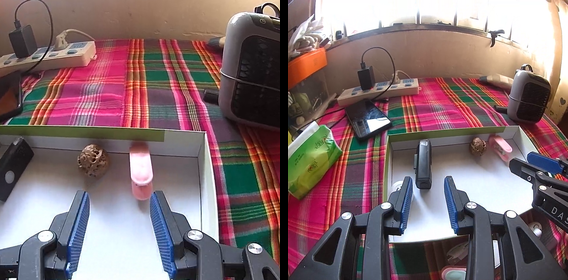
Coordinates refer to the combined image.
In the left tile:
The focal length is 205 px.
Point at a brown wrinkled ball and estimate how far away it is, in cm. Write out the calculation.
Position in the image: (93, 160)
Opposite edges: (82, 171), (104, 149)
Size in pixels = √((104 - 82)² + (171 - 149)²) = 31 px
True size ≈ 2.8 cm
Distance = focal length · true size / size in pixels = 205 · 2.8 / 31 = 18.5 cm
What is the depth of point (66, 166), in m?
0.204
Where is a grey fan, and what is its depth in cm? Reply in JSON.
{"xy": [268, 71], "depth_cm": 15.6}
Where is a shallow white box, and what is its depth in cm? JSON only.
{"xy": [207, 174], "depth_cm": 15.2}
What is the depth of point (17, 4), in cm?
40.9
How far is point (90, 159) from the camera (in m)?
0.175
